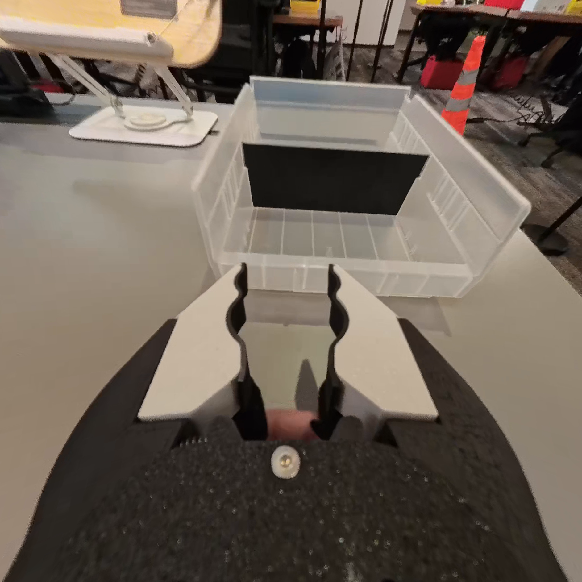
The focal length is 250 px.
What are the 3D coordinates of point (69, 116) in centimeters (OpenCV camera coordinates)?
(-42.4, -33.3, 47.6)

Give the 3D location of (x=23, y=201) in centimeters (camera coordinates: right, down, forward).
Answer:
(-32.7, -10.9, 30.4)

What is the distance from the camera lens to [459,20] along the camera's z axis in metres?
2.963

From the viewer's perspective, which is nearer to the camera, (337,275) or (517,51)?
(337,275)

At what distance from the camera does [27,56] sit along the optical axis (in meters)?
2.053

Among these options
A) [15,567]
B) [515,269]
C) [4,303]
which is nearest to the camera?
[15,567]

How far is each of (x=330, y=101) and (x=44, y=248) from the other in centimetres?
38.4

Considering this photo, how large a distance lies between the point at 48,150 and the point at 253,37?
143.1 centimetres

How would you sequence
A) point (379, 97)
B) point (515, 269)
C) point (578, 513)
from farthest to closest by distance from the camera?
point (379, 97)
point (515, 269)
point (578, 513)

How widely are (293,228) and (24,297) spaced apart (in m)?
0.261

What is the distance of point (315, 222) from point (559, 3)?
8.825ft

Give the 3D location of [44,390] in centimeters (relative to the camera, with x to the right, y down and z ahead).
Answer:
(-17.0, 6.9, 17.1)

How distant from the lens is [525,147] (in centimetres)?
220.4

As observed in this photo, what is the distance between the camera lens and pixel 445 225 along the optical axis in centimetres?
22.6

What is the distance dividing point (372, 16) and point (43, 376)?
21.013ft

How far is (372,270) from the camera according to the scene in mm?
186

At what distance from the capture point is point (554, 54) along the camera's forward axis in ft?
11.273

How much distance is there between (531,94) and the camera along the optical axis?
3309mm

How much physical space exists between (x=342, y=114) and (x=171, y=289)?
32.9 cm

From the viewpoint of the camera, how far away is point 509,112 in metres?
2.815

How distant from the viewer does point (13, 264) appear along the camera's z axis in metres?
0.240

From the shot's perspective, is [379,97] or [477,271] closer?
[477,271]

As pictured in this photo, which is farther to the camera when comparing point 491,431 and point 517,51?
point 517,51
